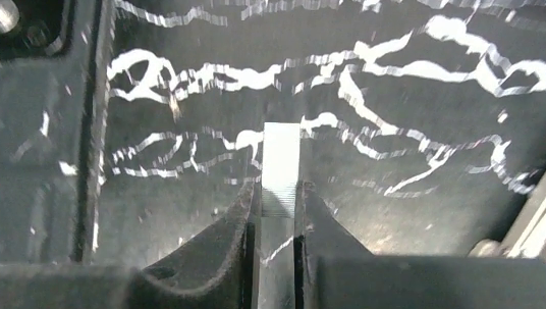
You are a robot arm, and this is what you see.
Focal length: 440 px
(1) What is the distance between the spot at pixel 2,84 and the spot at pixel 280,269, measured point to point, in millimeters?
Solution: About 179 millimeters.
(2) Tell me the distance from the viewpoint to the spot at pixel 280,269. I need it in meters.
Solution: Approximately 0.212 meters.
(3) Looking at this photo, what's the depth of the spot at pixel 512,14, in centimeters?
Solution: That's 23.6 centimeters.
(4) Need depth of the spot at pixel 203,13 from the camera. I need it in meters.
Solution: Maybe 0.246 meters.
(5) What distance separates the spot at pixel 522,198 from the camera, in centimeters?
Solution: 21.2 centimeters, roughly.
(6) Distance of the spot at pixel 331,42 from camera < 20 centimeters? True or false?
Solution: False.
